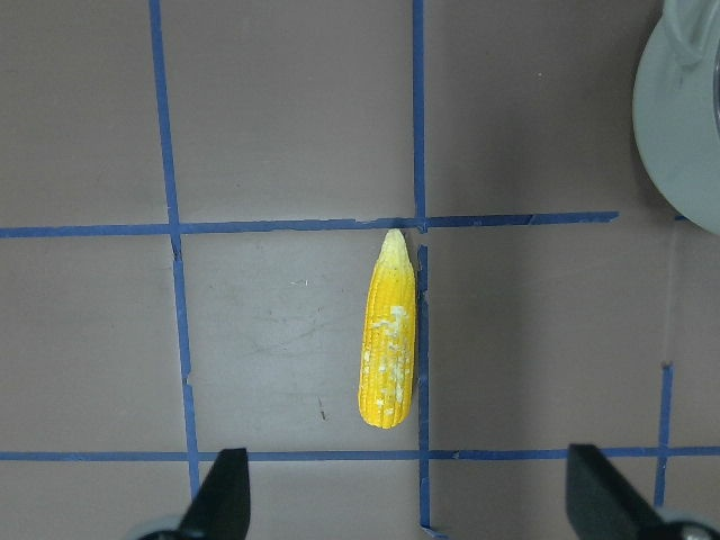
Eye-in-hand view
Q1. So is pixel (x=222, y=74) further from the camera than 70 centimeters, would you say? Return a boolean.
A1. false

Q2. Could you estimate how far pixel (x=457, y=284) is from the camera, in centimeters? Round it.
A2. 51

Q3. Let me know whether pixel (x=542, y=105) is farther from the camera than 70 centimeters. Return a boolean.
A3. false

